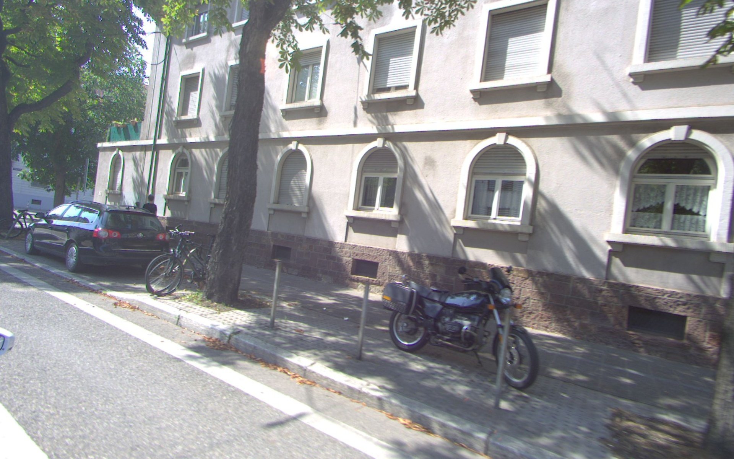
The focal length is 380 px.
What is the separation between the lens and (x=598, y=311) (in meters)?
6.94

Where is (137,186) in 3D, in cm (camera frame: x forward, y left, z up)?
(1643, 1005, 226)

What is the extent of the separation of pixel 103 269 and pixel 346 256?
5.76m

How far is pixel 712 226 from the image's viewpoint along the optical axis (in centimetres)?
637

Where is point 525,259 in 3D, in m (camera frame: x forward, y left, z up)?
(7.78, -3.22, -0.40)

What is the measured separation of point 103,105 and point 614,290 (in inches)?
1133

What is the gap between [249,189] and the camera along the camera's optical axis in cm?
622

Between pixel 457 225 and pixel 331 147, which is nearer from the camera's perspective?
pixel 457 225

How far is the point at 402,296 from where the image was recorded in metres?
4.93

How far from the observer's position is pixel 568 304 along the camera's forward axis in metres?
7.21

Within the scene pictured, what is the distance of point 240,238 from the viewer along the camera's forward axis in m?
6.18

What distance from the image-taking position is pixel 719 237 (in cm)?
614

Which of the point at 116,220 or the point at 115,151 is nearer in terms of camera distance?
the point at 116,220

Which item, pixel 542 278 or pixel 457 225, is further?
pixel 457 225

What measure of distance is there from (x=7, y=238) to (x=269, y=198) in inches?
322

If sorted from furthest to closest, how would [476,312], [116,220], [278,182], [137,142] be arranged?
1. [137,142]
2. [278,182]
3. [116,220]
4. [476,312]

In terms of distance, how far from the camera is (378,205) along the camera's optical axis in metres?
9.94

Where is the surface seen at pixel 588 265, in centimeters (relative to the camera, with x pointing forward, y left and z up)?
(714, -416, -47)

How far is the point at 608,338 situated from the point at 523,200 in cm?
295

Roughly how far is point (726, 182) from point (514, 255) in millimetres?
3492

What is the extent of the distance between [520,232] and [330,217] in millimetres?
5045

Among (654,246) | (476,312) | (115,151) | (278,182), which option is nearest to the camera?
(476,312)

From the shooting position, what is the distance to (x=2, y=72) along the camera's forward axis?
1285cm
